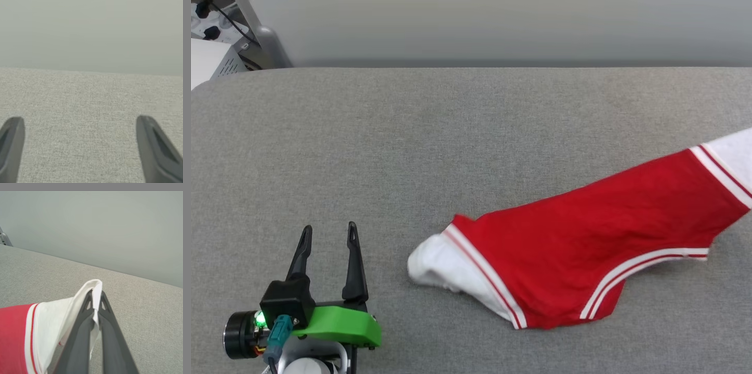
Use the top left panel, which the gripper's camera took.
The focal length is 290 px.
Operator: Quick one: how much further out is the spot at x=32, y=32 than the spot at x=40, y=144? Tell me briefly.
Robot: The front-to-back separation from the spot at x=40, y=144 back to the spot at x=32, y=32 is 14.9 in.
Operator: Quick one: how much further out is the spot at x=120, y=63 than the spot at x=51, y=74? Tell me briefly.
Robot: The front-to-back separation from the spot at x=51, y=74 back to the spot at x=120, y=63 is 9.6 in.
Operator: Quick one: how much further out is the spot at x=25, y=49 than the spot at x=4, y=81? Tell me briefly.
Robot: The front-to-back separation from the spot at x=4, y=81 back to the spot at x=25, y=49 is 11.2 in.
Operator: Tell me the distance from the viewpoint to the spot at x=13, y=126. Tell me briefly.
Robot: The spot at x=13, y=126 sits 3.8 in from the camera.
Operator: How far do you reckon the spot at x=4, y=81 is from the spot at x=120, y=63? Tell me briefly.
Robot: The 3D distance between the spot at x=4, y=81 and the spot at x=120, y=63 comes to 13.3 in.
Operator: How far from the spot at x=32, y=32 is the spot at x=13, y=126? Tell me briefly.
Robot: Between the spot at x=13, y=126 and the spot at x=32, y=32, the distance is 23.0 in.
Operator: I'm wondering how far the spot at x=51, y=74 is from the spot at x=25, y=49. Tell me briefly.
Robot: The 3D distance between the spot at x=25, y=49 and the spot at x=51, y=74 comes to 11.0 in.
